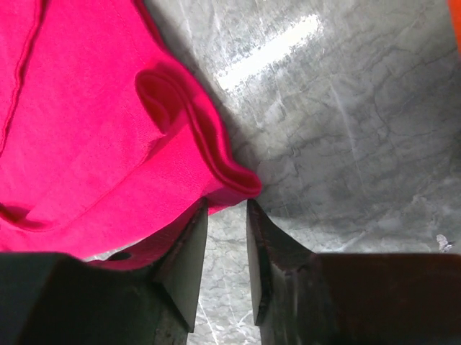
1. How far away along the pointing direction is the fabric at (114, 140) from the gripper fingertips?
about 1.2in
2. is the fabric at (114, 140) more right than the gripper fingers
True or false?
false
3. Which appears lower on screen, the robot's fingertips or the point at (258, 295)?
the point at (258, 295)
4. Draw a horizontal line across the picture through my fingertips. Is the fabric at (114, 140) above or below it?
above
